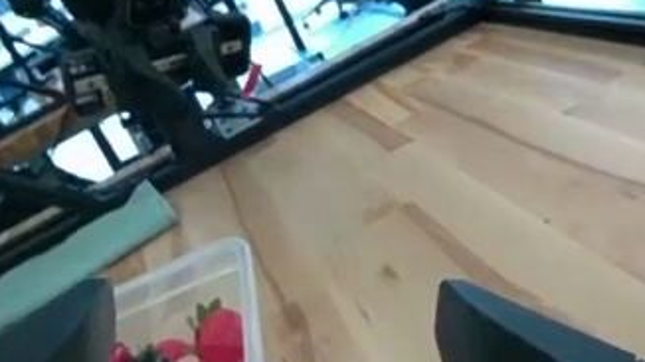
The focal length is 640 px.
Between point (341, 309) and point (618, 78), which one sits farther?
point (618, 78)

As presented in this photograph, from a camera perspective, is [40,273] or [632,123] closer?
[632,123]

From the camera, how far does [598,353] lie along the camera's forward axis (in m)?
0.084

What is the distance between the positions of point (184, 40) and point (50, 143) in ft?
4.577

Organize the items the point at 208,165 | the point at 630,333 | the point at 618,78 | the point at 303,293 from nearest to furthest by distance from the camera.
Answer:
the point at 630,333, the point at 303,293, the point at 618,78, the point at 208,165

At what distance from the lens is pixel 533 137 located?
1.637 feet

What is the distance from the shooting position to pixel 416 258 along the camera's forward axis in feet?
1.388

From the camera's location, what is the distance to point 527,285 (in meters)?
0.360

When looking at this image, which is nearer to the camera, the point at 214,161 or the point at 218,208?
the point at 218,208

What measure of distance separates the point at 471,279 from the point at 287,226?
0.634 ft

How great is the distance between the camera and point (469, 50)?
0.729m

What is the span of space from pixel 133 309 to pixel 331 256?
0.480ft

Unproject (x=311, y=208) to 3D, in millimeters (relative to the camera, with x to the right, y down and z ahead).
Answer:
(-11, 23, 546)

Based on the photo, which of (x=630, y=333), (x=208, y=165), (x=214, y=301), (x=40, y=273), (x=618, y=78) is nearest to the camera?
(x=630, y=333)

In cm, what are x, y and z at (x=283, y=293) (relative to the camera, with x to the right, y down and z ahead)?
(-2.8, 7.8, 44.7)

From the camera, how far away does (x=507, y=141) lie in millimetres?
511

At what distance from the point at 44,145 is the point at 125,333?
156.2 centimetres

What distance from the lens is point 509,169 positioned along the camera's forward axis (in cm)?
47.2

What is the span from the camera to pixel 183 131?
0.732 metres

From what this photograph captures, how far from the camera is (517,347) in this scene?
88mm

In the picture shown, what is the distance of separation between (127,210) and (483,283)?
458mm

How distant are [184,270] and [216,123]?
16.18 inches

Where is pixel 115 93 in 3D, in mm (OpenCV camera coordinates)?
(-183, -77, 554)
